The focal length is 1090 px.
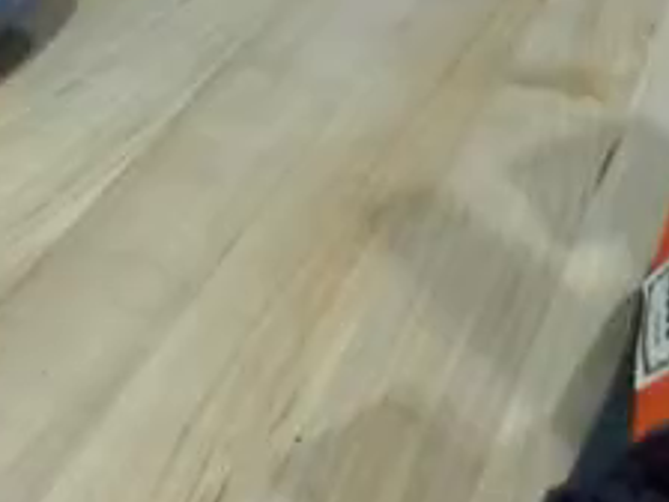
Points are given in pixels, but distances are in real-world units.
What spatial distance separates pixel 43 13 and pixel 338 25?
104 mm

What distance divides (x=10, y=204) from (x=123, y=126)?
0.05 m

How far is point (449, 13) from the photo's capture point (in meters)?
0.43

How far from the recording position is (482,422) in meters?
0.27

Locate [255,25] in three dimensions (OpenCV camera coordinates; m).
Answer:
(-0.027, -0.081, 0.417)

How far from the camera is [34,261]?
0.32 meters

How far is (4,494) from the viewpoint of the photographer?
25.6cm

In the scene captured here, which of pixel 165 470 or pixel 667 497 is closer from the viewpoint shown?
pixel 667 497

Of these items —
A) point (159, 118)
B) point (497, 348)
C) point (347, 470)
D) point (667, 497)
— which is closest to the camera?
point (667, 497)

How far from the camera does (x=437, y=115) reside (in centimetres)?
37.3

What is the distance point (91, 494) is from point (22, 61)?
19.0 cm

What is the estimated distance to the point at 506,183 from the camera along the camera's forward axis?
1.128 ft

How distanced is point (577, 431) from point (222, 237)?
0.12 metres

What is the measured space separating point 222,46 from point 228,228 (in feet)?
0.33

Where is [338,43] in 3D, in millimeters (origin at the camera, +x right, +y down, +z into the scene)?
(3, -74, 408)

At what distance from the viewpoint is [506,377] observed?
0.28 metres

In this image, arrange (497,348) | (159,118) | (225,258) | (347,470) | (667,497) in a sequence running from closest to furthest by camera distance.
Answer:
(667,497) < (347,470) < (497,348) < (225,258) < (159,118)

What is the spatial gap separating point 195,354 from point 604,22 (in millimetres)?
225

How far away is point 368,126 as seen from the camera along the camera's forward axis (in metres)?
0.37

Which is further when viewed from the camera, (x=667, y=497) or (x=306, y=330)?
(x=306, y=330)

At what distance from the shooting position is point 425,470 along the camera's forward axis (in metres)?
0.26

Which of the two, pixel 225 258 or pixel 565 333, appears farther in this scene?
pixel 225 258

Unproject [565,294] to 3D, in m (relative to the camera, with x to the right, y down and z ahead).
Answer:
(0.066, 0.012, 0.304)
